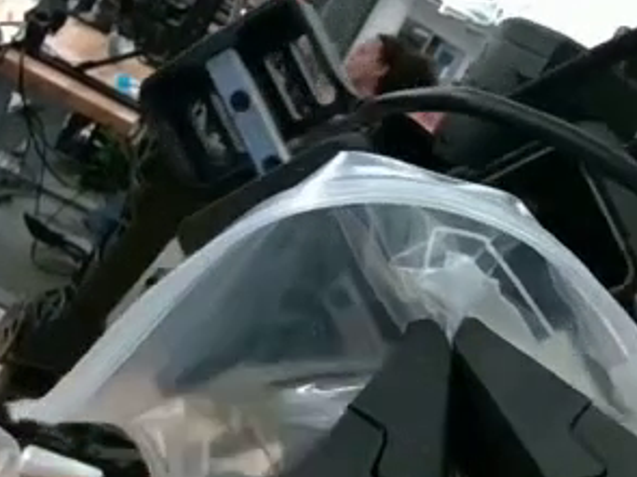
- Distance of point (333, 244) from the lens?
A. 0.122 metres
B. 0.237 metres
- A
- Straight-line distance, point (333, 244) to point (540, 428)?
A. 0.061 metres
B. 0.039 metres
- A
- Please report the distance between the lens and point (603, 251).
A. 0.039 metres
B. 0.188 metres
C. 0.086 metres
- B
